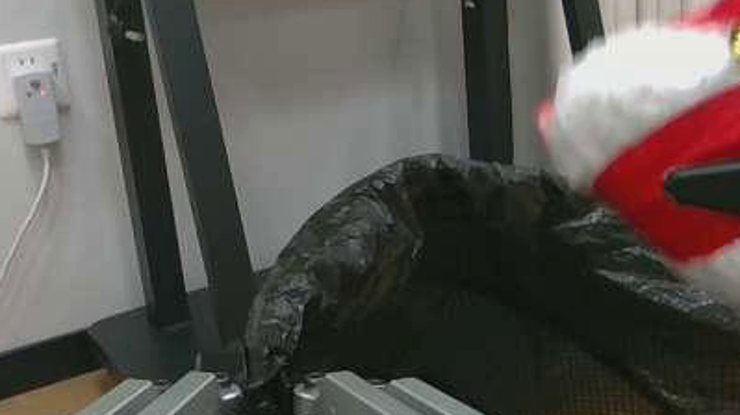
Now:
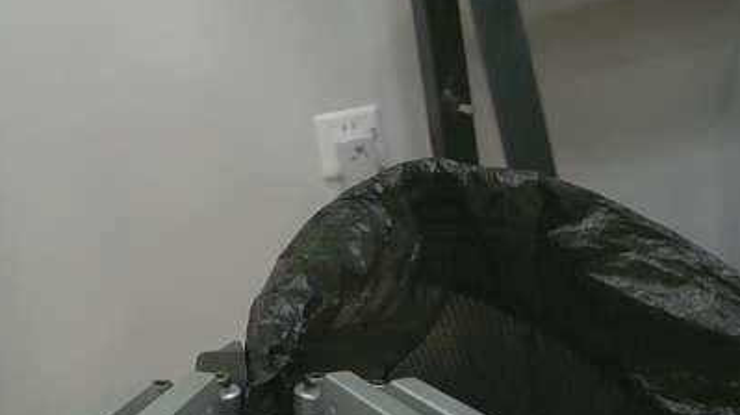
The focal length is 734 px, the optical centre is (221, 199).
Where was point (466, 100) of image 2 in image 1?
[134, 27]
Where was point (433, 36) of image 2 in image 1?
out of view
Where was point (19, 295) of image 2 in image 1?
out of view
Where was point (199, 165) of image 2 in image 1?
out of view
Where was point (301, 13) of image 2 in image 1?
out of view
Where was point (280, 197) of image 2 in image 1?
out of view
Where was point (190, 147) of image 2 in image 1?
out of view
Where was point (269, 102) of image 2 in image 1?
out of view
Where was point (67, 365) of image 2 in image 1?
out of view
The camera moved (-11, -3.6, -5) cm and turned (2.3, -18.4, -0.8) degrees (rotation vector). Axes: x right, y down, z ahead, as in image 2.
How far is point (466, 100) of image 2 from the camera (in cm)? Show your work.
Match in image 1: (134, 27)
Lens distortion: small
Without the rotation = (134, 27) rotated by (-2.3, 18.4, 0.8) degrees = (374, 56)
Parallax in x = 374 - 466 = -92 px
Pixels from centre = 374 - 221 = 153 px
Depth = (focal length · move right - pixels from centre · move ahead) / parallax = (734 · (-11) - 153 · (-5)) / (-92) = (-8074 - (-765)) / (-92) = -7309 / (-92) = 79.4 cm
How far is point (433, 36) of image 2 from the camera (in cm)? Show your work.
Match in image 1: out of view, so can't triangulate
Depth ≈ 80.3 cm
